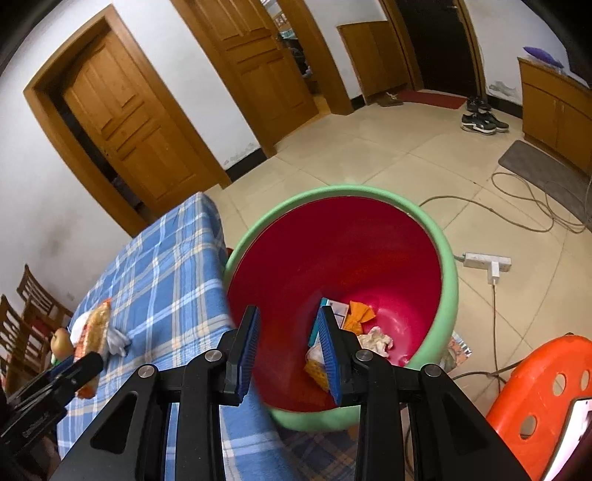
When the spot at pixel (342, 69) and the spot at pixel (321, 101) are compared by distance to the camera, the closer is the spot at pixel (342, 69).
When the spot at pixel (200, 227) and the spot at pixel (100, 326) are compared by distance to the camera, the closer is the spot at pixel (100, 326).
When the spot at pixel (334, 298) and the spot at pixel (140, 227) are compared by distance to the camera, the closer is the spot at pixel (334, 298).
